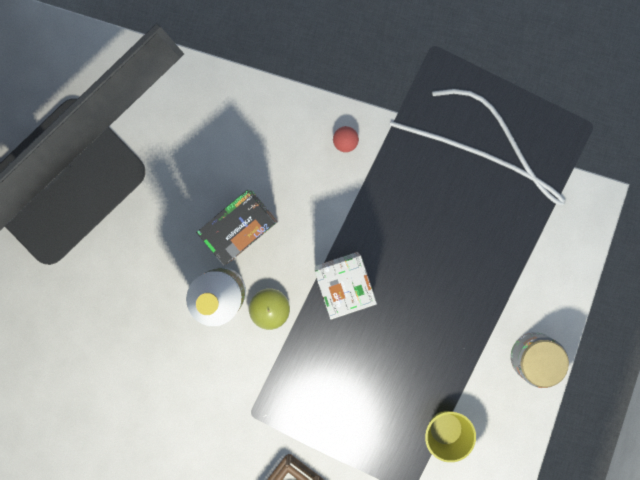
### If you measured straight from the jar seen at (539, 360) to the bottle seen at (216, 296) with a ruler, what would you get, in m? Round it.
about 0.5 meters

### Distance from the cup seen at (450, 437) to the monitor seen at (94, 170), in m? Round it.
about 0.7 meters

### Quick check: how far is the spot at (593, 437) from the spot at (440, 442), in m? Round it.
about 0.7 meters

